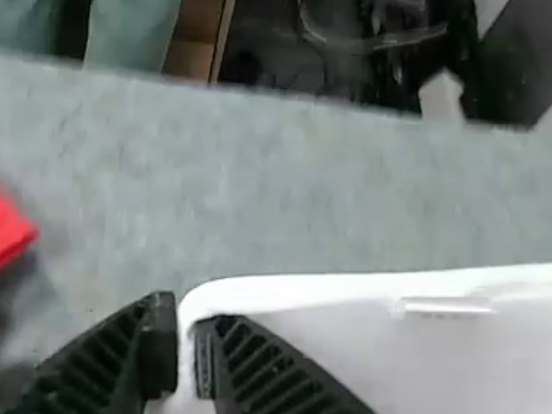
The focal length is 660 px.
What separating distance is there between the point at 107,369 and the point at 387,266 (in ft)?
0.894

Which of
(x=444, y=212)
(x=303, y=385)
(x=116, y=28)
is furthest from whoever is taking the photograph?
(x=116, y=28)

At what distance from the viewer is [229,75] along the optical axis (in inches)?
54.83

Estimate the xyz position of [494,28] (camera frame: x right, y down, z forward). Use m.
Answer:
(0.450, -0.371, 1.423)

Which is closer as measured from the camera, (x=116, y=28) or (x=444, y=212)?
(x=444, y=212)

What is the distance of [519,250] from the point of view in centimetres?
39.6

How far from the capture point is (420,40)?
156.8 centimetres

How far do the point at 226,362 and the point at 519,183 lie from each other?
0.358m

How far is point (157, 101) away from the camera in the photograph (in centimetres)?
41.0

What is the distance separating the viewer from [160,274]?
0.348 m

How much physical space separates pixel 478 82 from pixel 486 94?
50 mm

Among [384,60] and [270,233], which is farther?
[384,60]

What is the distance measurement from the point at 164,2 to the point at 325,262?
641 millimetres

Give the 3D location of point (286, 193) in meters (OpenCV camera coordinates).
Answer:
(0.006, -0.008, 0.383)

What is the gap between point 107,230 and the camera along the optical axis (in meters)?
0.354

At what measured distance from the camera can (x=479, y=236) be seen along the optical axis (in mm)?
396

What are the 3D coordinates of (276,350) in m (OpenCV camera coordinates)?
(0.000, 0.024, 0.113)

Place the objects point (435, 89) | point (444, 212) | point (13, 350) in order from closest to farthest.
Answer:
point (13, 350)
point (444, 212)
point (435, 89)

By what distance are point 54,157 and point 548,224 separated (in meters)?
0.292

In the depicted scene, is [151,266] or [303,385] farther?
[151,266]

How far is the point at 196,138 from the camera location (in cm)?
39.7

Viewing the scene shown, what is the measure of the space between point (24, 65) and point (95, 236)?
0.131 meters

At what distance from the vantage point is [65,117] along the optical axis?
0.383m
